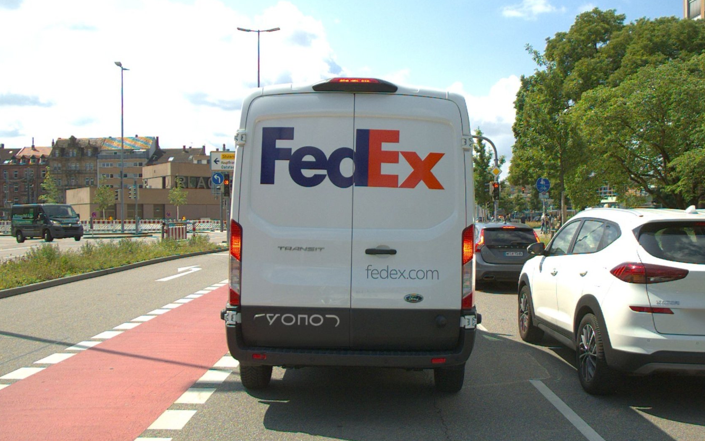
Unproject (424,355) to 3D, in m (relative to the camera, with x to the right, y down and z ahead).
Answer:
(0.54, 0.96, 5.04)

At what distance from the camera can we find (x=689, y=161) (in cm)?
2715

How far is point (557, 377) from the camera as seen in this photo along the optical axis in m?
6.62

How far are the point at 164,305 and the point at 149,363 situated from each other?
14.8ft

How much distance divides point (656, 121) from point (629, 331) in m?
28.2

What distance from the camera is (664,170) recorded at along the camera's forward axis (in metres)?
32.2

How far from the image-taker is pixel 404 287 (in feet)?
16.8

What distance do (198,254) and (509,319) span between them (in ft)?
55.6

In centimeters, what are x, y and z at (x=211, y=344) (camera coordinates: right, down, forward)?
(-169, 142, 823)

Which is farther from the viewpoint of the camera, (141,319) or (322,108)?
(141,319)

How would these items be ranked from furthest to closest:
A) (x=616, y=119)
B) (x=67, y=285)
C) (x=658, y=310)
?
(x=616, y=119) → (x=67, y=285) → (x=658, y=310)

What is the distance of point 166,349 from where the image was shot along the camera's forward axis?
7.93 metres

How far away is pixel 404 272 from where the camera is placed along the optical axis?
514 cm

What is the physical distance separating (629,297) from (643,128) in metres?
32.2

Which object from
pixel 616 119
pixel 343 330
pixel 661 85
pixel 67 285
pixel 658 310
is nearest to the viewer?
pixel 343 330

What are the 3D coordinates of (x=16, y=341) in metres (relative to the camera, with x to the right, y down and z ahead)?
(-4.10, 1.40, 8.40)

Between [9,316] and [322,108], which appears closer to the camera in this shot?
[322,108]

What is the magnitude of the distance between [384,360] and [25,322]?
676cm

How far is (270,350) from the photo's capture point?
5129mm

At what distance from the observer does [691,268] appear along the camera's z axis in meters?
5.27

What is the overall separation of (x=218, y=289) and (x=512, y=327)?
6.99 metres

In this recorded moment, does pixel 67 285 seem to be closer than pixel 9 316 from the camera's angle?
No

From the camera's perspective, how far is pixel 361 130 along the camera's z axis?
5210mm
